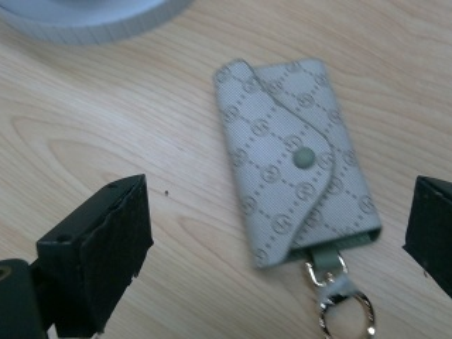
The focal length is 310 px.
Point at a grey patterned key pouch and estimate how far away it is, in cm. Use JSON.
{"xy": [307, 204], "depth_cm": 13.9}
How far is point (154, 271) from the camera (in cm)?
15.0
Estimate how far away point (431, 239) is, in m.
0.082
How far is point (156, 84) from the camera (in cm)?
18.6
